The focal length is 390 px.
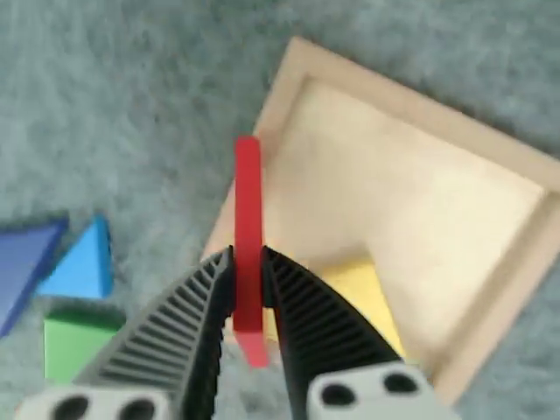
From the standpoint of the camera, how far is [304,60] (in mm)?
142

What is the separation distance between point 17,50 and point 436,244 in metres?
0.19

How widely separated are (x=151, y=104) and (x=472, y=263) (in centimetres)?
14.4

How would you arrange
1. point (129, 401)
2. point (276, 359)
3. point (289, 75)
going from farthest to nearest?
point (276, 359) → point (289, 75) → point (129, 401)

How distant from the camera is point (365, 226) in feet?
0.53

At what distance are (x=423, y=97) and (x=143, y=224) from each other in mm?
123

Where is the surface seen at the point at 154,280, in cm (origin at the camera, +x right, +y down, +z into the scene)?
(-5.6, 3.1, 17.8)

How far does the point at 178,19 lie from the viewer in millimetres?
151

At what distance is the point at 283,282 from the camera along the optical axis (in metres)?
0.11

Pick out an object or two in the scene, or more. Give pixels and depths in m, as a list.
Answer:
- little blue triangle (86, 263): 0.169 m

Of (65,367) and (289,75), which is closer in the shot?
(289,75)

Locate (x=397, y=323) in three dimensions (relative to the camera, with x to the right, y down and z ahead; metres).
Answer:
(0.050, 0.048, 0.168)

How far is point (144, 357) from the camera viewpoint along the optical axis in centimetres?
8.3

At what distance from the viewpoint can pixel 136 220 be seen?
0.17 metres

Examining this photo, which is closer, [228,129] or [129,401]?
[129,401]

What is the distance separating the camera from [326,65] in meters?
0.14

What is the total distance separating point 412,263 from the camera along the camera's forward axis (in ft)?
0.53

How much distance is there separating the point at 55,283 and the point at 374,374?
0.496ft
